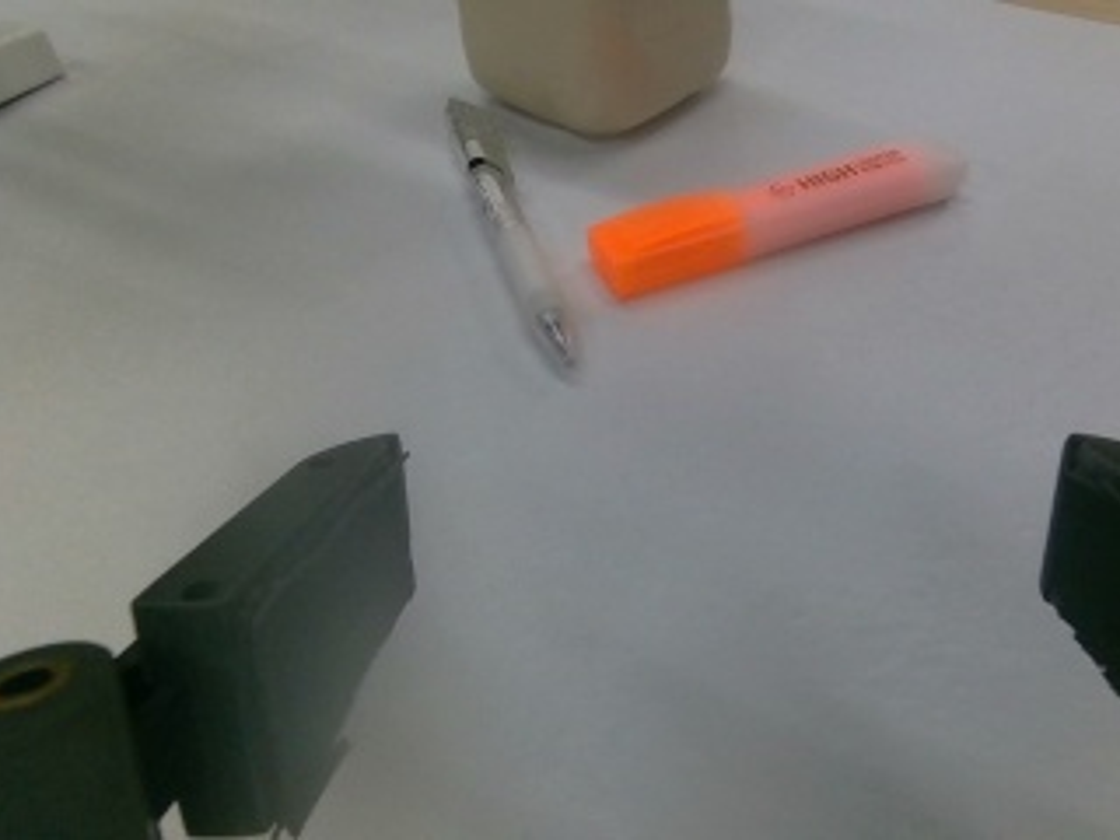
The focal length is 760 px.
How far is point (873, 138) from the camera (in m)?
0.267
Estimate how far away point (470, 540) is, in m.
0.158
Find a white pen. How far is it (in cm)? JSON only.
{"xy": [474, 124], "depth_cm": 26.3}
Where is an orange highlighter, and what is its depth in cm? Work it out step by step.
Location: (687, 236)
Endpoints: (768, 179), (788, 246)
Apparent size = √((788 - 768)² + (246 - 179)²) = 70 px
Real size ≈ 2.1 cm
Distance from the camera = focal length · real size / apparent size = 760 · 2.1 / 70 = 22.8 cm
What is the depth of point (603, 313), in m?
0.205
